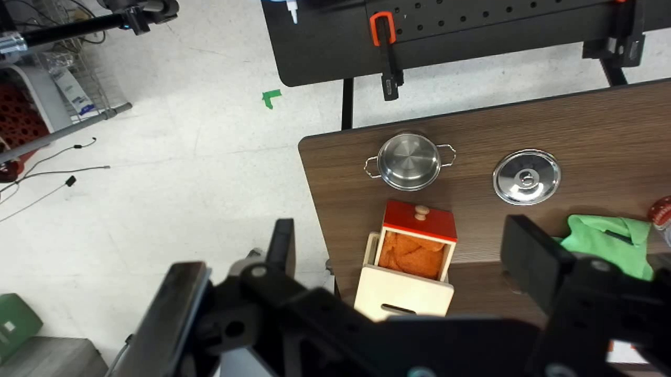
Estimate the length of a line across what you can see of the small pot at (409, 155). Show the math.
Real size ≈ 9.9 cm
Edge pixels: (400, 189), (418, 134)
Apparent size = √((418 − 400)² + (189 − 134)²) = 58 px
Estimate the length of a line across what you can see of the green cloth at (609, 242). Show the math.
Real size ≈ 12.2 cm
Edge pixels: (570, 234), (646, 251)
Apparent size = √((646 − 570)² + (251 − 234)²) = 78 px
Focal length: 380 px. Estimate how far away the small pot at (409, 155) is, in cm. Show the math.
Depth = focal length × real size / apparent size = 380 × 9.9 / 58 = 64.9 cm
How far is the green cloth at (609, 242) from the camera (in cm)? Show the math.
Depth = focal length × real size / apparent size = 380 × 12.2 / 78 = 59.4 cm
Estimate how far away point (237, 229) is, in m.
1.913
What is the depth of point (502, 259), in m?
0.164
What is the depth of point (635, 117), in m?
0.554
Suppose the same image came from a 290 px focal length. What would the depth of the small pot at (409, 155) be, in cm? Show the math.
Depth = focal length × real size / apparent size = 290 × 9.9 / 58 = 49.5 cm
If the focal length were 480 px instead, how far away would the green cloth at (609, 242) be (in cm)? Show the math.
Depth = focal length × real size / apparent size = 480 × 12.2 / 78 = 75.1 cm
